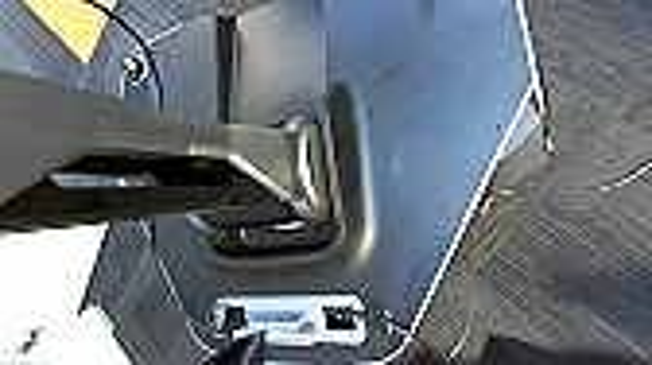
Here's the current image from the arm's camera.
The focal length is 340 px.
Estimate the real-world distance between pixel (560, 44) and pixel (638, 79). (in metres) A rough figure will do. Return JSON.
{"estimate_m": 0.12}
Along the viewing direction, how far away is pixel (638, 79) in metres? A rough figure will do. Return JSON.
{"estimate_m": 0.50}
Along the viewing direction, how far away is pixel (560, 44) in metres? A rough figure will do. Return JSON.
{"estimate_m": 0.54}
